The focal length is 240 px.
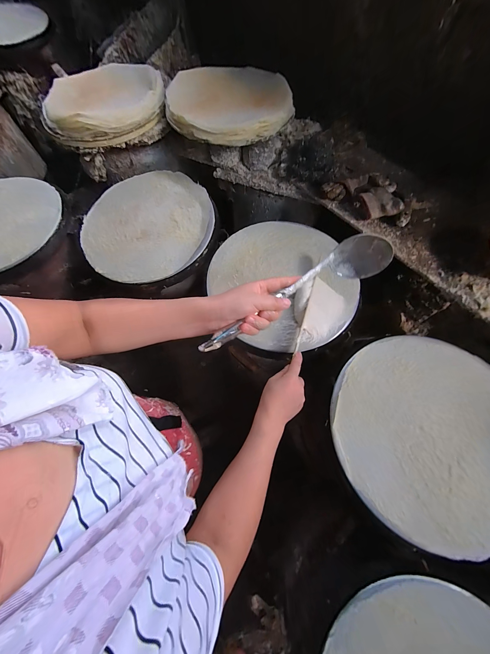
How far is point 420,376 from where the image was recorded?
1.534 feet

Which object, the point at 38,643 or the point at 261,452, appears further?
the point at 261,452

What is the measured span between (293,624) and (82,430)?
2.078ft

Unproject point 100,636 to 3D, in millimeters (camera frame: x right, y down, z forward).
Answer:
(-83, 178, 136)

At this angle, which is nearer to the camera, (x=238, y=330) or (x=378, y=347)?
(x=238, y=330)

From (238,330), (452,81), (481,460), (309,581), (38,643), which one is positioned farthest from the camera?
(452,81)

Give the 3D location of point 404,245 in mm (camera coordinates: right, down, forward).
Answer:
(408, -209, 602)

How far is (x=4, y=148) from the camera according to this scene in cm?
125.1

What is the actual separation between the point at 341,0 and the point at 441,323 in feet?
3.707

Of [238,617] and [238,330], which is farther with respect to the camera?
[238,617]

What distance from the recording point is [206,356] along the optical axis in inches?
53.43

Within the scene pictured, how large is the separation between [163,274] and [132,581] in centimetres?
55.2

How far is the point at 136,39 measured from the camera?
3.373 feet

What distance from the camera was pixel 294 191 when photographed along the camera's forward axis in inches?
28.64

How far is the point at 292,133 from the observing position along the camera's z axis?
79.0cm

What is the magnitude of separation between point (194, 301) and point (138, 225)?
46.2 centimetres

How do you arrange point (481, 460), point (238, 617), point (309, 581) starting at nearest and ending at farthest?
point (481, 460) < point (309, 581) < point (238, 617)

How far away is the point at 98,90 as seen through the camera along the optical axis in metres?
0.752

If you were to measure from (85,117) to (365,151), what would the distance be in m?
0.827

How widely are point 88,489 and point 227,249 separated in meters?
0.551

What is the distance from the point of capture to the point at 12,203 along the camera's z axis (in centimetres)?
70.0

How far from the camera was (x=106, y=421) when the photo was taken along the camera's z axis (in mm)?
240

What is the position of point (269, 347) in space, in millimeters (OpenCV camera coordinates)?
(54, 45, 527)
